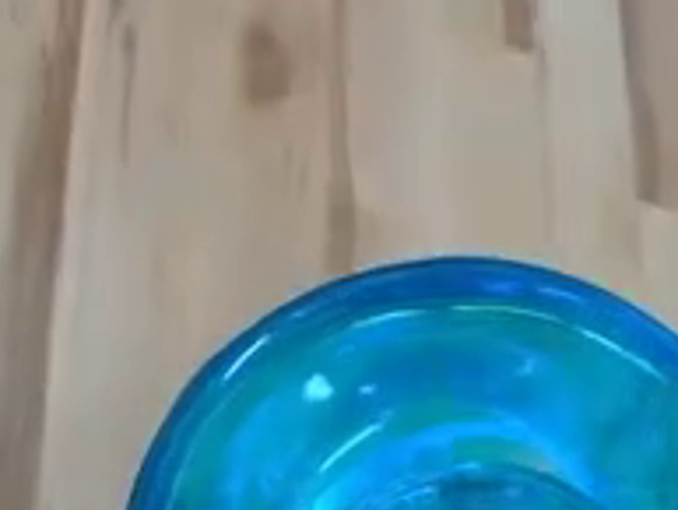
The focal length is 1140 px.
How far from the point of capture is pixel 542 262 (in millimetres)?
426

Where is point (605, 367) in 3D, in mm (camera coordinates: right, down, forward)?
(27, 11, 112)

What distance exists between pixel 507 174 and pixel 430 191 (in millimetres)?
36

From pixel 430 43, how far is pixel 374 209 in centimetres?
8.0

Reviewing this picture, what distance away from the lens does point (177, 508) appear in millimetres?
110

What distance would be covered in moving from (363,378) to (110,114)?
29.1 centimetres

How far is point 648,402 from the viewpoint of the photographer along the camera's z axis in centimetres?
11.1

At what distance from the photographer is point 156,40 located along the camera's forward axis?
40.4 cm

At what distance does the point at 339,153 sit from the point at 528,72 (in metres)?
0.098

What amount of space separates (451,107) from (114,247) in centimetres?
14.7

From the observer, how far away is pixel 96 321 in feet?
1.159

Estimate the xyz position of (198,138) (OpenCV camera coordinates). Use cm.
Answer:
(-4.7, -3.8, 39.4)

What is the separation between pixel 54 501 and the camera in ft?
1.069

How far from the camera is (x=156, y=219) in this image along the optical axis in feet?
1.232

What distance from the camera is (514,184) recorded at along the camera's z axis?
17.19 inches

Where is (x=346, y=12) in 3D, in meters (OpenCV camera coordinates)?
(0.003, -0.090, 0.440)

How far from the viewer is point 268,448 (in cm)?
11.0
